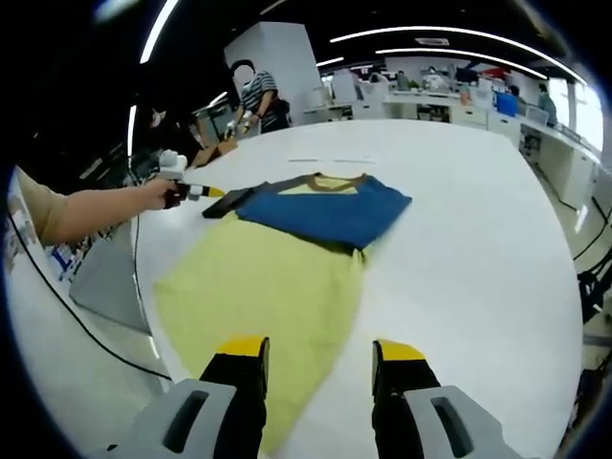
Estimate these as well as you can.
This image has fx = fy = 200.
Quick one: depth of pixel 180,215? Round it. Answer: 21 inches
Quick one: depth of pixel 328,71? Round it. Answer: 145 inches
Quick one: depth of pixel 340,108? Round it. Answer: 97 inches
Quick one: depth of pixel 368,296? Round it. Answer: 8 inches
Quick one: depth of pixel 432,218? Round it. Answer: 10 inches
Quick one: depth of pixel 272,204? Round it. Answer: 15 inches
